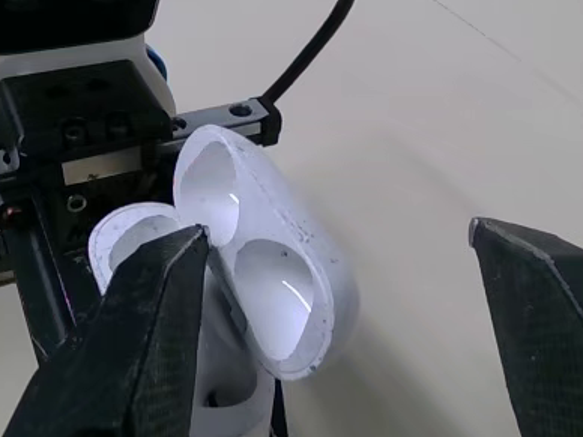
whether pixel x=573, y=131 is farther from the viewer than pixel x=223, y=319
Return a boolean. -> True
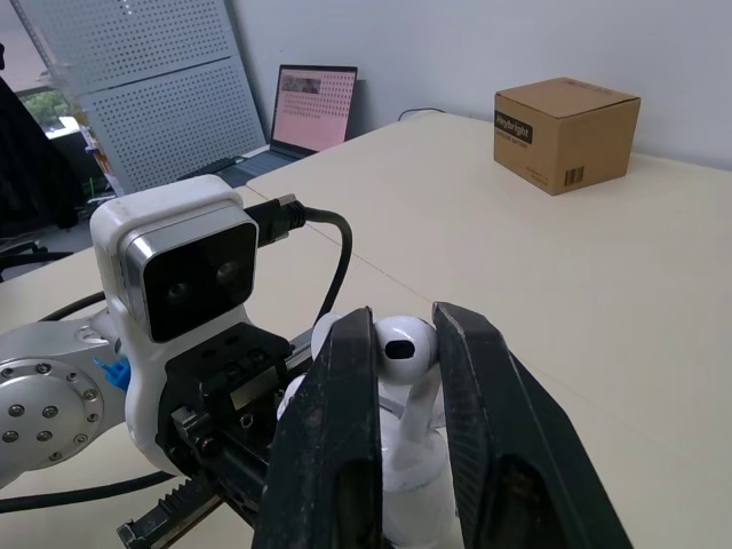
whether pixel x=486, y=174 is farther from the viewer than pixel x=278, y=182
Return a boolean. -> False
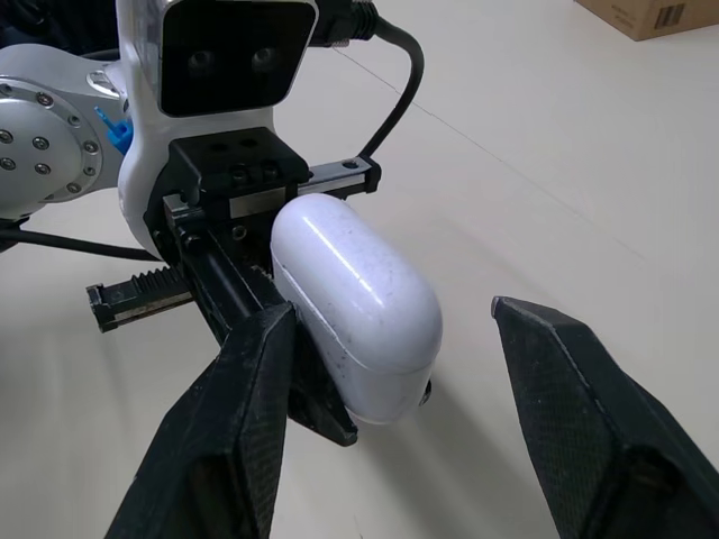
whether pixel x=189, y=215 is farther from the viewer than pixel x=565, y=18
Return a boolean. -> False
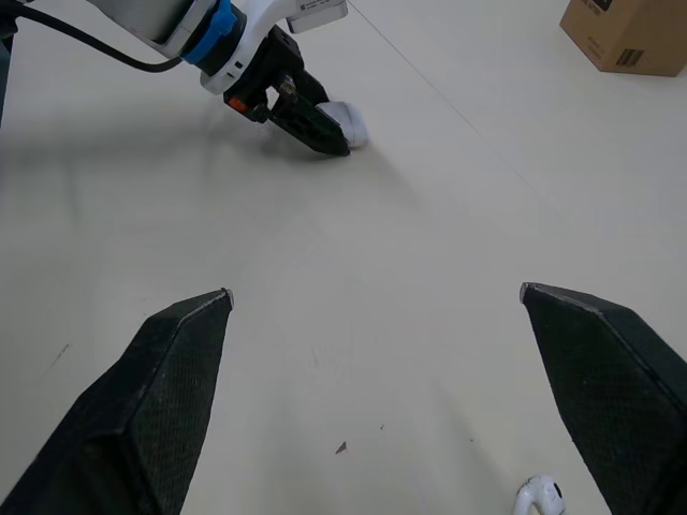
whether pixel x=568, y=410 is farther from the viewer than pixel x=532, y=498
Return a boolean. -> False
